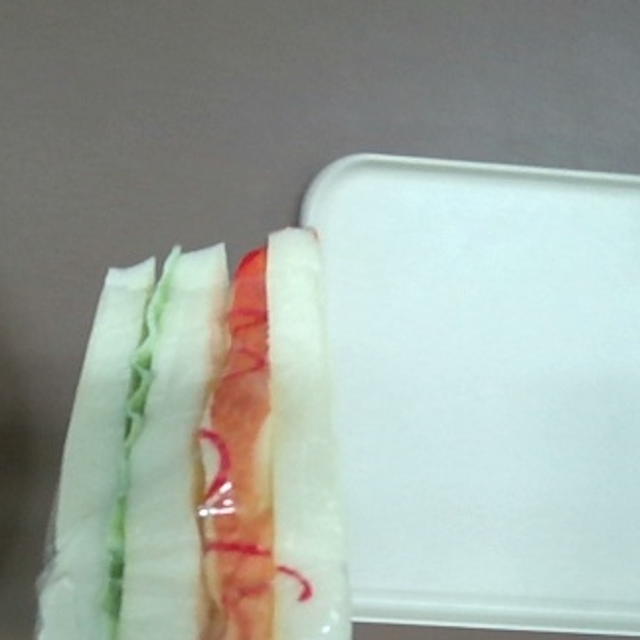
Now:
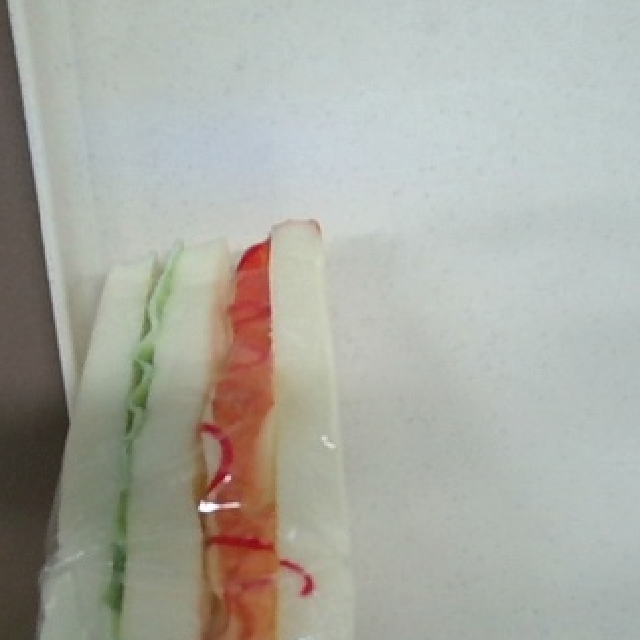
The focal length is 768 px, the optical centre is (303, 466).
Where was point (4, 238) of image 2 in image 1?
hidden
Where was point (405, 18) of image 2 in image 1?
[464, 241]
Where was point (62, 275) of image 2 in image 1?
hidden
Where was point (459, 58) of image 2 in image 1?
[484, 260]
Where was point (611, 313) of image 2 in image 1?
[534, 376]
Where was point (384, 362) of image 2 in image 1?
[432, 382]
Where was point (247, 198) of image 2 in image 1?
[385, 304]
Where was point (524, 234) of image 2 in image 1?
[501, 336]
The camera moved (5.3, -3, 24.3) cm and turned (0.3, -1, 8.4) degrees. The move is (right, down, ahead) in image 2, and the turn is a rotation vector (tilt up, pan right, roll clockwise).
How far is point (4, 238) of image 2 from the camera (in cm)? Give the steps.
Match in image 1: hidden, so can't triangulate
Estimated depth ≈ 18.7 cm
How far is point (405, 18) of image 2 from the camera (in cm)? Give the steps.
Match in image 1: (464, 241)
Lens distortion: small
Corrected for the turn = (464, 241) rotated by (-0.3, 1, -8.4) degrees = (443, 222)
Disparity in y = 222 - 18 = 204 px
Pixels from centre = 222 - 466 = -244 px
Depth = (focal length × move down - pixels from centre × move ahead) / disparity = (768 × (-3) - (-244) × 24.3) / 204 = (-2304 - (-5929.2)) / 204 = 3625.2 / 204 = 17.8 cm
